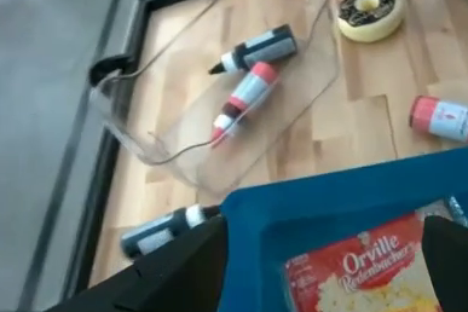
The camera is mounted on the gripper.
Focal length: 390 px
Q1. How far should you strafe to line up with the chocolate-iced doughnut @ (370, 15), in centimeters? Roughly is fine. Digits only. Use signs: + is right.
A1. +8

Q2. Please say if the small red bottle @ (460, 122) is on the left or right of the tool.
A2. right

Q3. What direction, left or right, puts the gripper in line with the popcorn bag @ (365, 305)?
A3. right

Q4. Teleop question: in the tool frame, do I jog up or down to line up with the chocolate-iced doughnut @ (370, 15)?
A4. up

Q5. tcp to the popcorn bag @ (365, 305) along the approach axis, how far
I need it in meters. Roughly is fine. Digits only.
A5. 0.17

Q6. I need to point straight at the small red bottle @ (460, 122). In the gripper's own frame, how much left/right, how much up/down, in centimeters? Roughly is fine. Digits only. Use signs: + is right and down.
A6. [+14, +3]

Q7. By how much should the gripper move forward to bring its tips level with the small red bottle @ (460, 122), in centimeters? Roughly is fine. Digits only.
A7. 26

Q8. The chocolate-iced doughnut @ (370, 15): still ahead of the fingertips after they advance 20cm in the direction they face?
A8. yes

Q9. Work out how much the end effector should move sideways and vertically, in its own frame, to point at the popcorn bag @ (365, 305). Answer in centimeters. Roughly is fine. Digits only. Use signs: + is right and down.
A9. [+5, +17]

